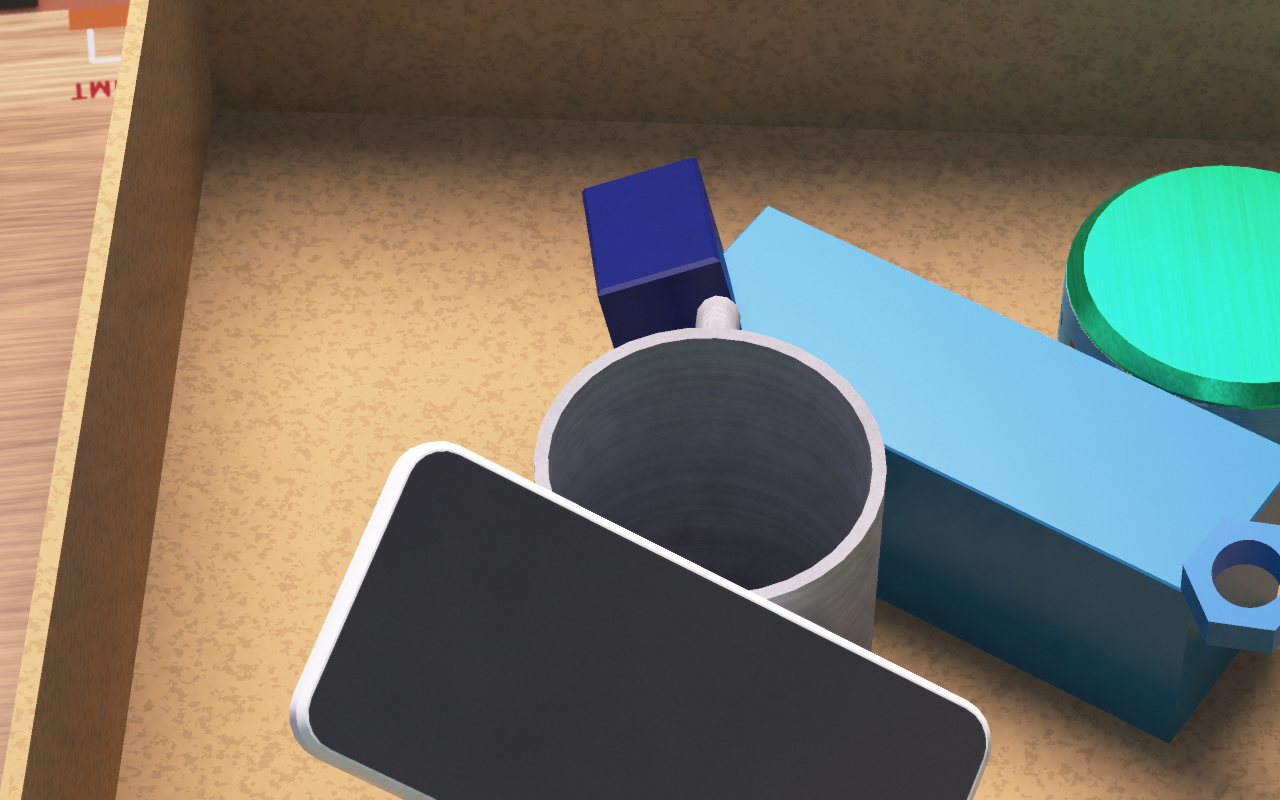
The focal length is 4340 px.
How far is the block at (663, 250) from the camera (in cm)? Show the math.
True span ≈ 3.0 cm
Edge pixels: (594, 271), (718, 235)
Span in the image = √((718 − 594)² + (271 − 235)²) = 129 px
Distance from the camera = focal length × true span / span in the image = 4340 × 3.0 / 129 = 100.9 cm
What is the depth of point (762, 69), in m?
1.151
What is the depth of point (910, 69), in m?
1.150
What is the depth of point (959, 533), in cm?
101.6
